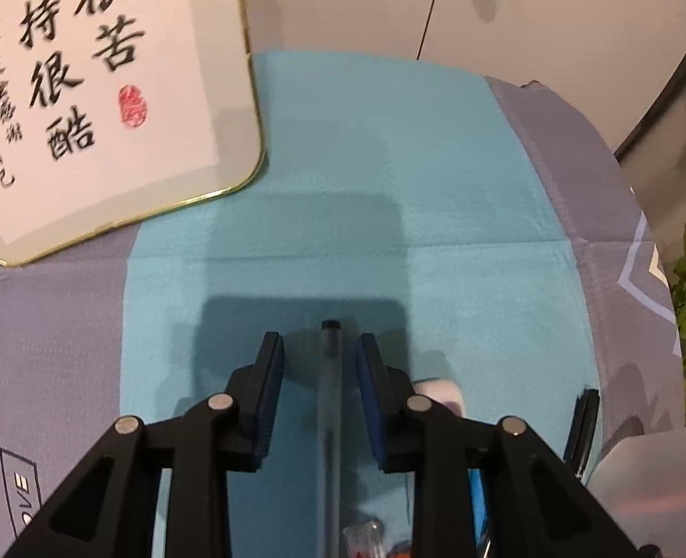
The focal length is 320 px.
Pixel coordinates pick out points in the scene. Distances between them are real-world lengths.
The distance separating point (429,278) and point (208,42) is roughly 0.145 m.
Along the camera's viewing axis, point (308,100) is 0.185 m out.
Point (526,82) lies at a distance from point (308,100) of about 0.439 m.
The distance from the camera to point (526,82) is 0.386 m.
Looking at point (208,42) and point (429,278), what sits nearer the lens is point (208,42).
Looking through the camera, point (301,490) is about 0.105 m away.
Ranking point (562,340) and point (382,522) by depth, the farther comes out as point (562,340).
